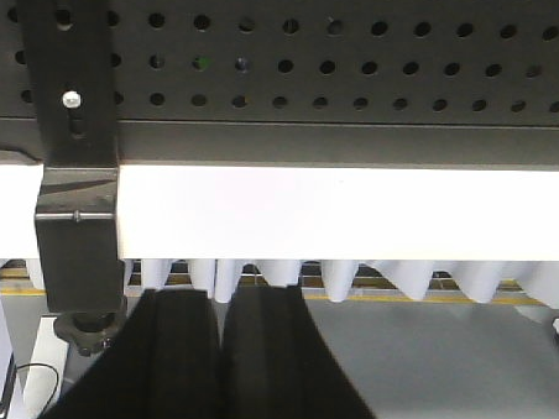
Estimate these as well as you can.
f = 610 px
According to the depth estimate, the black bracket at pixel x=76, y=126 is 23.4 centimetres from the camera.
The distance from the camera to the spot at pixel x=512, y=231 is 26.9 centimetres.
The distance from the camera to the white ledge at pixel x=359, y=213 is 26.0 centimetres.
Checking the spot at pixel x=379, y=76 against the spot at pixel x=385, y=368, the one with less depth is the spot at pixel x=379, y=76.
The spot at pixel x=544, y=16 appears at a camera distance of 23.5 centimetres.
